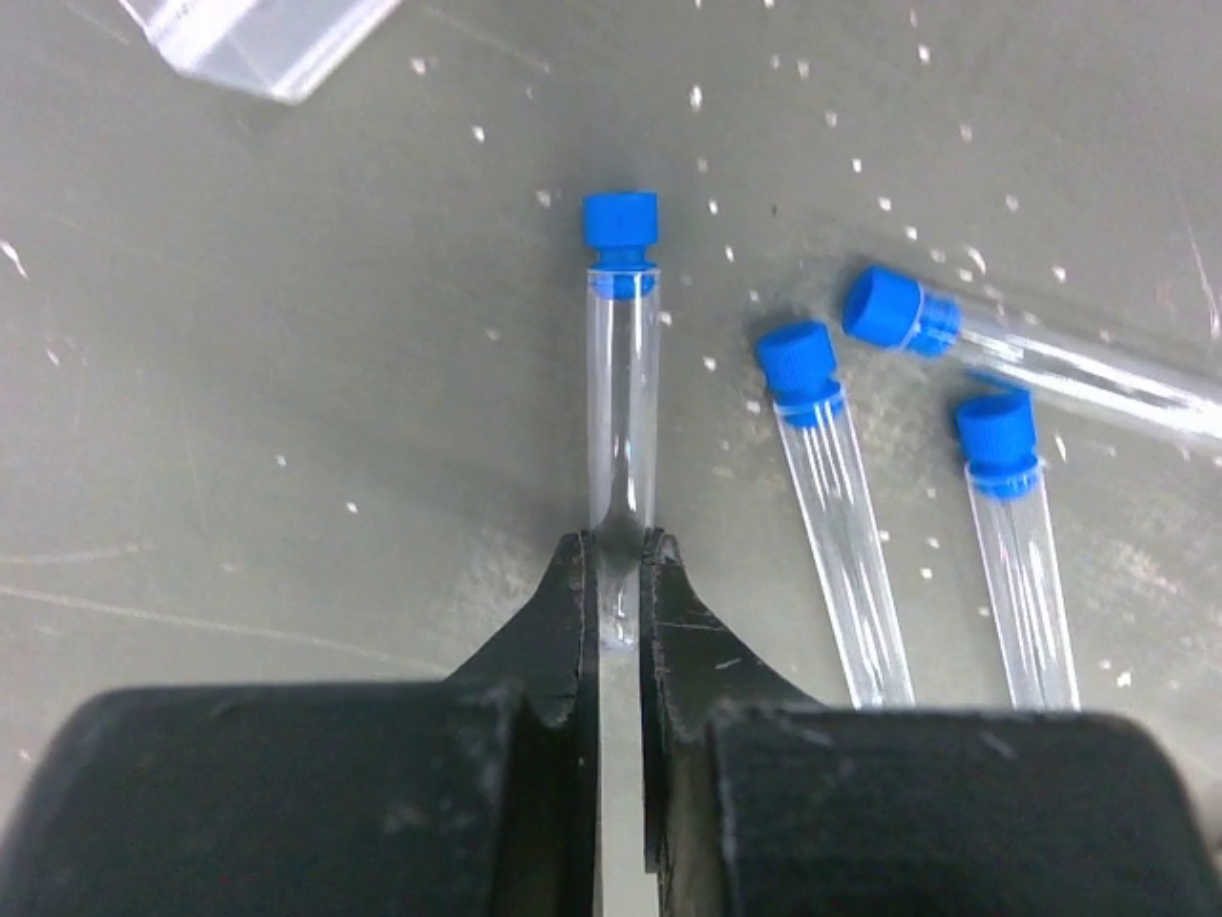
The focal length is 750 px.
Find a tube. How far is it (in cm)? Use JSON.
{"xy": [795, 354], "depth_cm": 12.9}
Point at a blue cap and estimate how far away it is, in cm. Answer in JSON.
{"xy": [892, 310], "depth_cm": 12.6}
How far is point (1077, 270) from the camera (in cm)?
13.3
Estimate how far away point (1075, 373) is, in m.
0.14
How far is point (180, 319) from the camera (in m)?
0.14
